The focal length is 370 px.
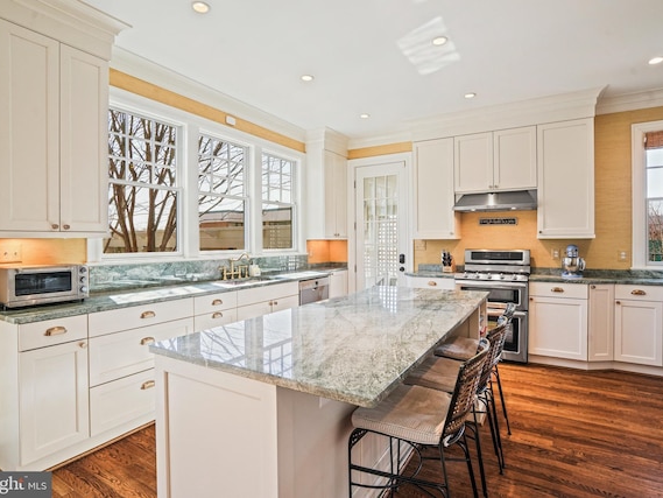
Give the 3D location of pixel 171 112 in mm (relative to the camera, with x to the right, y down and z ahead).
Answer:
(-1494, -1280, 3511)

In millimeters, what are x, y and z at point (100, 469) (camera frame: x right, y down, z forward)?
(-1381, 1322, 2258)

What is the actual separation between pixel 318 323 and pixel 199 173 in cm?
269

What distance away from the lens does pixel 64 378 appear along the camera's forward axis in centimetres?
229

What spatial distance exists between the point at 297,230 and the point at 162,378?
12.7 feet

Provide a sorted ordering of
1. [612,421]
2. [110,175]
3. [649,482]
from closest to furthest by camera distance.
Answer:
[649,482]
[612,421]
[110,175]

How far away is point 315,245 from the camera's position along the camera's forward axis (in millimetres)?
5629

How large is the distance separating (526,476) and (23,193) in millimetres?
3480

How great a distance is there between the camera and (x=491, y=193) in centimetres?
435

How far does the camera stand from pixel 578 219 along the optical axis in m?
3.89

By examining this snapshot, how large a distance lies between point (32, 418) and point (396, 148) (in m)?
4.76

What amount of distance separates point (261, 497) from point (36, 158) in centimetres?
244

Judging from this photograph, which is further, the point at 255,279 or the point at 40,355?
the point at 255,279

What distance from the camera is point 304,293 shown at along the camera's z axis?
439 centimetres

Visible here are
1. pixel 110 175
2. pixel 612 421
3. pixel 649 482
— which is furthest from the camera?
pixel 110 175

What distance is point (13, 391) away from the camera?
2147mm

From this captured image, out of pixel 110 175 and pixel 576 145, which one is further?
pixel 576 145

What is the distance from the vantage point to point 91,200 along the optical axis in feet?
8.80

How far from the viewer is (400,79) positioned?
3.52 metres

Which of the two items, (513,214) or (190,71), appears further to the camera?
(513,214)

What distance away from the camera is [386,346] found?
1516 millimetres

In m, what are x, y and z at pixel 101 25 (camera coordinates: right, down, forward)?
(-1.57, -1.53, 2.58)

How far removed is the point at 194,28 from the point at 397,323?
250 cm
